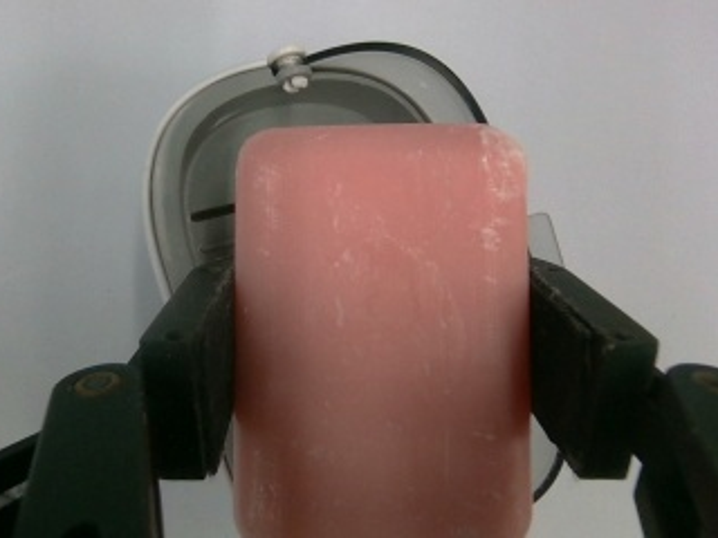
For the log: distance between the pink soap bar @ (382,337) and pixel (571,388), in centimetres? ~2.8 centimetres
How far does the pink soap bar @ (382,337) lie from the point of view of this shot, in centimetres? ~7.5 centimetres
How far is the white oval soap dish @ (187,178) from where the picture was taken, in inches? ~4.0 inches
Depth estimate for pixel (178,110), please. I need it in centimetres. ~10.1 centimetres
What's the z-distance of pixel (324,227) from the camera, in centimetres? ~7.6 centimetres
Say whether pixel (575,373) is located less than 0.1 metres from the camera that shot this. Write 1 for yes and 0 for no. 1
